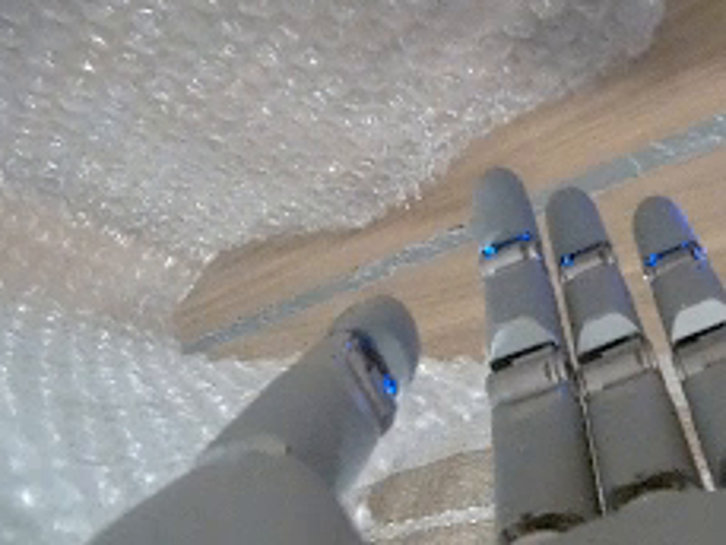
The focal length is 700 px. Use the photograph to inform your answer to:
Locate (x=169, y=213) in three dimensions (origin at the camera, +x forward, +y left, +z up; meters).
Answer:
(0.323, 0.076, 0.021)

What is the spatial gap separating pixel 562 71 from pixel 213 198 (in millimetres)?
154

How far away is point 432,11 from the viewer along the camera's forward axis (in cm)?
19.4

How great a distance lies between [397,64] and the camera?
21.6cm

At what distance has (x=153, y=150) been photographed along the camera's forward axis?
27.6 centimetres

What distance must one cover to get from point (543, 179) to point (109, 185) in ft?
0.546

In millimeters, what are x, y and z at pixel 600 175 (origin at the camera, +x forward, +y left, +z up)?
(262, -92, 35)

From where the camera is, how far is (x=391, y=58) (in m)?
0.213

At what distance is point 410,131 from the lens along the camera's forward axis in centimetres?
24.8

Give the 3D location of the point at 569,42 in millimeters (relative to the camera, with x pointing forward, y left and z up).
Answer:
(199, -60, 61)

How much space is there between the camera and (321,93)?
0.233 m

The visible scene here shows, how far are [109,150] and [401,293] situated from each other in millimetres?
169

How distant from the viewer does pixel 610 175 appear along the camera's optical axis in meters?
0.262

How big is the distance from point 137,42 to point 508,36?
0.342ft

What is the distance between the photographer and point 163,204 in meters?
0.314

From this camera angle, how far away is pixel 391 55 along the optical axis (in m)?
0.212
